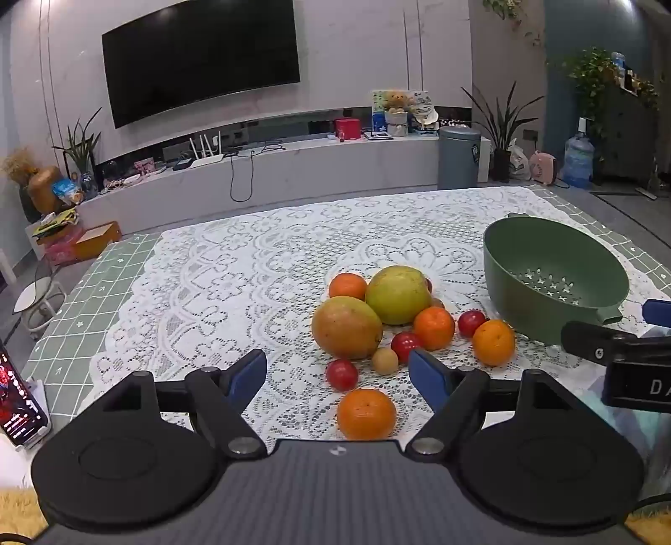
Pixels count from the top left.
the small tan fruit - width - 2.6cm
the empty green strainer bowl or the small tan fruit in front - the small tan fruit
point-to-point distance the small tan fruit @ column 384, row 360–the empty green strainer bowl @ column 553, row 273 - 29.8cm
